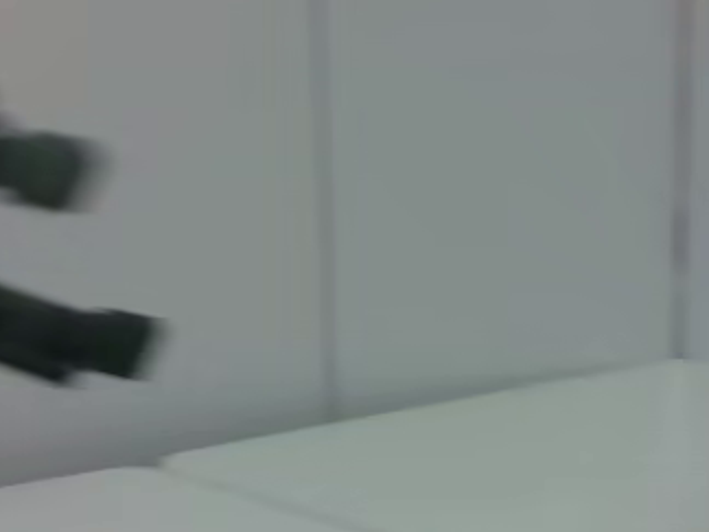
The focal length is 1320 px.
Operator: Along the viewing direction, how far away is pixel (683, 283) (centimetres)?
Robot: Depth: 123.2 centimetres.
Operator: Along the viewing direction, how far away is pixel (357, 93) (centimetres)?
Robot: Depth: 102.2 centimetres.
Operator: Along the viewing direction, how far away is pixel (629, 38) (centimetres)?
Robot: Depth: 118.3 centimetres.
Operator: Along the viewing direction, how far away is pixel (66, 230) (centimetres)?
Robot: Depth: 89.4 centimetres.
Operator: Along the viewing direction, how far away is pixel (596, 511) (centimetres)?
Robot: Depth: 73.5 centimetres.
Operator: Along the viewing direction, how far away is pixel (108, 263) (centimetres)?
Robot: Depth: 91.2 centimetres.
